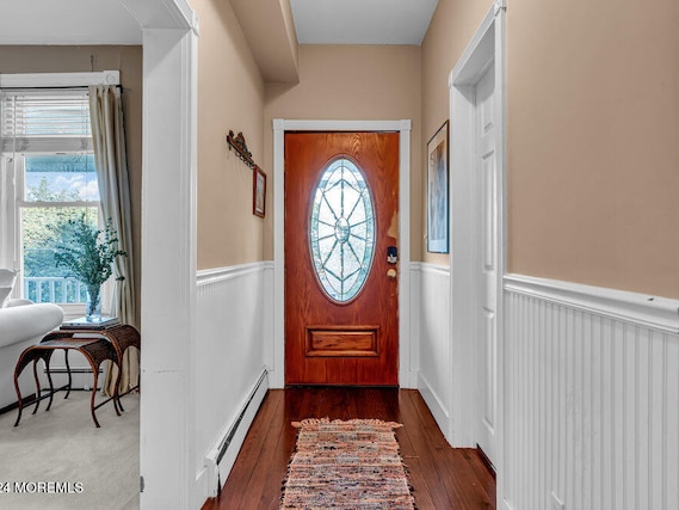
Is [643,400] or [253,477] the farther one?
[253,477]

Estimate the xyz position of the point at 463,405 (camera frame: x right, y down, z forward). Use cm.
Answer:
(65, 78, 245)

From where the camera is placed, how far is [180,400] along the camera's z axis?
170 cm

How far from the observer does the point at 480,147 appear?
2.41 meters

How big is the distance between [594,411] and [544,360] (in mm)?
256

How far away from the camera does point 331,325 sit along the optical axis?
3580 mm

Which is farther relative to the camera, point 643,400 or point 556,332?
point 556,332

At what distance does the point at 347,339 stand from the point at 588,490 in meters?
2.54

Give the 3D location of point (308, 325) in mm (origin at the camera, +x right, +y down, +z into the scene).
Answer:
(-235, 535, 3588)

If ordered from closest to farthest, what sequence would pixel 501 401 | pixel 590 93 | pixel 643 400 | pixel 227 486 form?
pixel 643 400
pixel 590 93
pixel 501 401
pixel 227 486

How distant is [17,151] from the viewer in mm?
3732

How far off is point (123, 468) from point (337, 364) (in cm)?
171

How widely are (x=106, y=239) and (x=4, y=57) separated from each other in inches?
64.9

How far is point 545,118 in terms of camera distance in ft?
4.36

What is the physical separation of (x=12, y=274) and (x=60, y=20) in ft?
5.75

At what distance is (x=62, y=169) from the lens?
12.4 ft

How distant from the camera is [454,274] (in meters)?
2.46

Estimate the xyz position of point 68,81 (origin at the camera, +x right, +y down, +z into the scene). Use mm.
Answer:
(-2066, -1321, 3635)

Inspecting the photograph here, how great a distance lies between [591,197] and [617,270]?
195 mm

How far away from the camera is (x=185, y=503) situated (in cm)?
168

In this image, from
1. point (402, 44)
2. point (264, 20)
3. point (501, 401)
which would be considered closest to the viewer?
point (501, 401)

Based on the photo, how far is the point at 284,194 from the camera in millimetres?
3574

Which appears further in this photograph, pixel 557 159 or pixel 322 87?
pixel 322 87
